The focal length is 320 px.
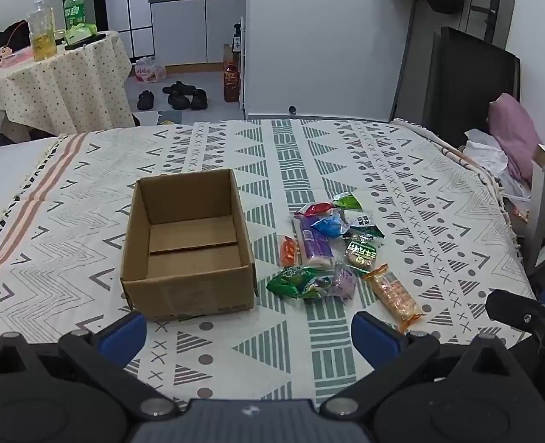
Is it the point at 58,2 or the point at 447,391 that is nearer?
the point at 447,391

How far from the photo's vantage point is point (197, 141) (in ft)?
2.53

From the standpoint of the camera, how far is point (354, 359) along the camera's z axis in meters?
0.37

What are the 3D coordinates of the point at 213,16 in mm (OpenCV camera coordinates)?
(-487, -1820, 2328)

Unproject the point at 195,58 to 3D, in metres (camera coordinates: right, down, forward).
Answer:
(-0.686, -1.521, 2.581)

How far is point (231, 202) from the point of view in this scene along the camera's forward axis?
1.658 ft

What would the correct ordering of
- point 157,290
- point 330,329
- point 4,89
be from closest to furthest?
1. point 157,290
2. point 330,329
3. point 4,89

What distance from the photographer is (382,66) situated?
1659mm

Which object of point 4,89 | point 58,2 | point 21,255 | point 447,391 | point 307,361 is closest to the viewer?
point 447,391

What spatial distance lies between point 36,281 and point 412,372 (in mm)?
544

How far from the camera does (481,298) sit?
0.43 metres

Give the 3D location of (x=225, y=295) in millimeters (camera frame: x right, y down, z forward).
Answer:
(-56, 89, 368)

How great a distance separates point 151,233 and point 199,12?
2.62 meters

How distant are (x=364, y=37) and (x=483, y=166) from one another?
1176 millimetres

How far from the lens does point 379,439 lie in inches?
1.82

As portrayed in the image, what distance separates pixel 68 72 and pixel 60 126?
0.18 metres

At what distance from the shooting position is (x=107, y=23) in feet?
8.37

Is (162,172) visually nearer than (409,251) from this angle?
No

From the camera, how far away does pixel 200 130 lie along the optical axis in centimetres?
81.3

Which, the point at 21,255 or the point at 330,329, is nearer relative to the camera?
the point at 330,329

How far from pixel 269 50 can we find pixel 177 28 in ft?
4.51

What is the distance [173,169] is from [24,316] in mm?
441

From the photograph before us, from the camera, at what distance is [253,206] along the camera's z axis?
1.898 ft
